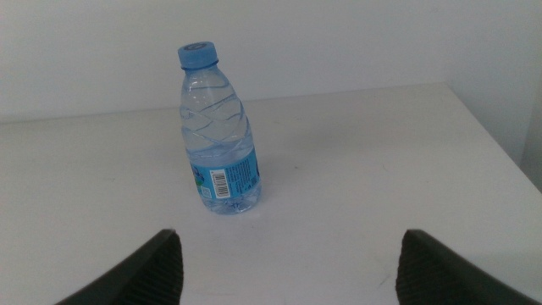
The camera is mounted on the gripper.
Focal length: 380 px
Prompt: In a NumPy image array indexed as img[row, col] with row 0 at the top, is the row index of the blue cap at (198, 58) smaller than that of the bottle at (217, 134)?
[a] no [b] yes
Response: [b]

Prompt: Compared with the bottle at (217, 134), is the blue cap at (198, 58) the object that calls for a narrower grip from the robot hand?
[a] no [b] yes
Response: [b]

